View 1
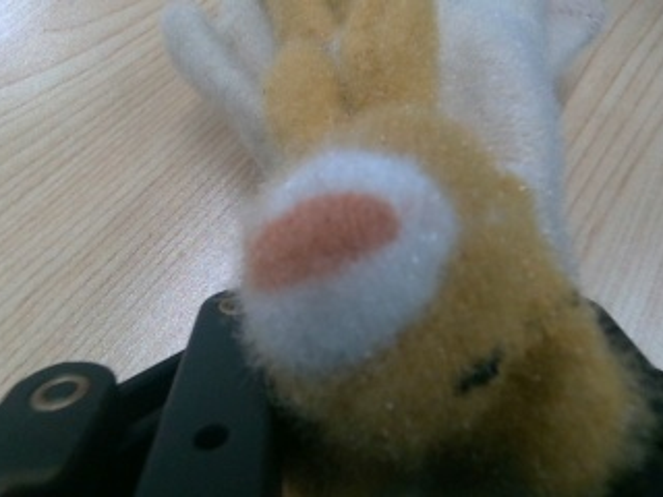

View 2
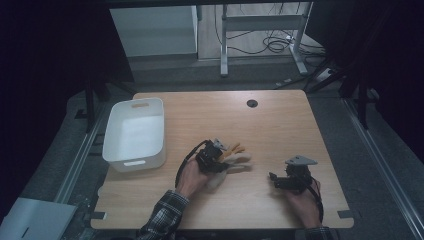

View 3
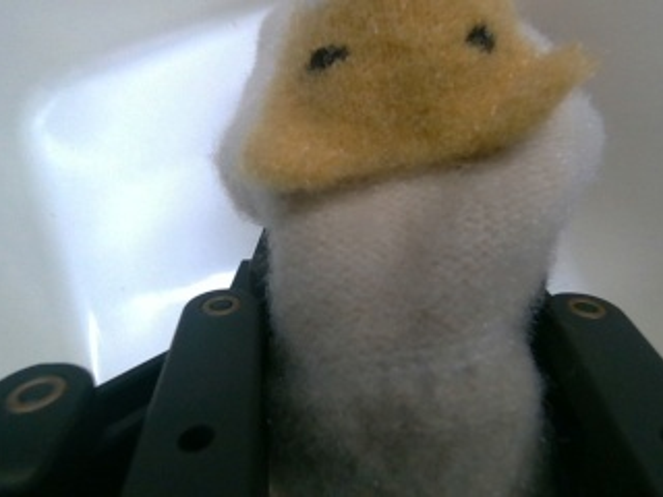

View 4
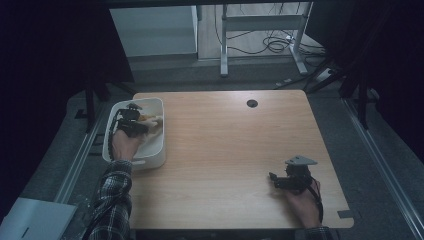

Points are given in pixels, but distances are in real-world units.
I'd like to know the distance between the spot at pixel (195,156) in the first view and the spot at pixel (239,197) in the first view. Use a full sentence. The Euclidean distance from the spot at pixel (195,156) in the first view to the spot at pixel (239,197) in the first view measures 1.9 centimetres.
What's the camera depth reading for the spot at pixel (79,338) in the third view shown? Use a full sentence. The depth of the spot at pixel (79,338) in the third view shown is 16.9 centimetres.
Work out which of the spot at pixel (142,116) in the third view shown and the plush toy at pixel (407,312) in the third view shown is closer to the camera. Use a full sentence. The nearer to the camera, of the spot at pixel (142,116) in the third view shown and the plush toy at pixel (407,312) in the third view shown, is the plush toy at pixel (407,312) in the third view shown.
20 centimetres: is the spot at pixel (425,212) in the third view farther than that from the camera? no
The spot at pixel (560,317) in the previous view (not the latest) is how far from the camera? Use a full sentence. The distance from the camera to the spot at pixel (560,317) in the previous view (not the latest) is 7.3 centimetres.
